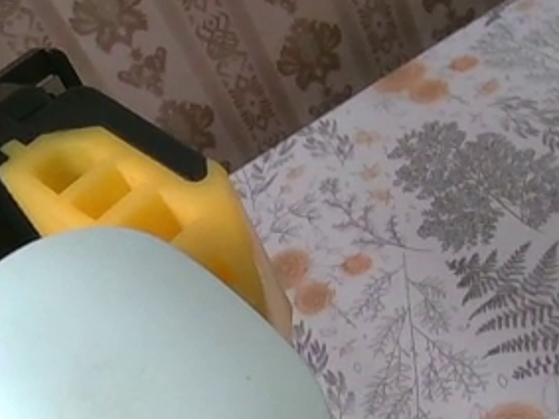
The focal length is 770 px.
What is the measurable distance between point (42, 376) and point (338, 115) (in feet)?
2.025

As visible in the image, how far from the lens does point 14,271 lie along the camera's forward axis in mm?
101

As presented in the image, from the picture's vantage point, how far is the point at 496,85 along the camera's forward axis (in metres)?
0.639

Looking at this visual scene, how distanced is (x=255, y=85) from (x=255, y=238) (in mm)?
630

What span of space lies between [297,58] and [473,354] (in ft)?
1.241

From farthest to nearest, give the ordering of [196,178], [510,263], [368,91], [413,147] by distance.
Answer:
1. [368,91]
2. [413,147]
3. [510,263]
4. [196,178]

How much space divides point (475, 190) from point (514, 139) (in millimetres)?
55

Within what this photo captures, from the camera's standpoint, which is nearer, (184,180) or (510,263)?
(184,180)

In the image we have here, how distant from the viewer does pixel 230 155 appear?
0.775 meters

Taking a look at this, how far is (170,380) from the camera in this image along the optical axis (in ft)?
0.284

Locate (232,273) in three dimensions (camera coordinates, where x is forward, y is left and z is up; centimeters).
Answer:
(12.5, 0.8, -1.1)

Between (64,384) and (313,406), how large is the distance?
0.029 meters

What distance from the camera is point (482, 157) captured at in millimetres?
587

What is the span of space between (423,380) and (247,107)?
1.217ft

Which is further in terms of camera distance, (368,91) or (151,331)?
(368,91)

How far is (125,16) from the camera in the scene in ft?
2.188

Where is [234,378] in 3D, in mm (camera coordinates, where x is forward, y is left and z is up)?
(87, 5, -19)

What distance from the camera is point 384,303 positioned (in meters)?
0.522

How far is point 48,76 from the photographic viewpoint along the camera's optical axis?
173mm

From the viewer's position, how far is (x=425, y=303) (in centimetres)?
50.9

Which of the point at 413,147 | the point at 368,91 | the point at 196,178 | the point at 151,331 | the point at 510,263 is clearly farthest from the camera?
the point at 368,91

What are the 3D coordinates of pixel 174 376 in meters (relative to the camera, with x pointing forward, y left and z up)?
(0.087, 0.012, -0.019)
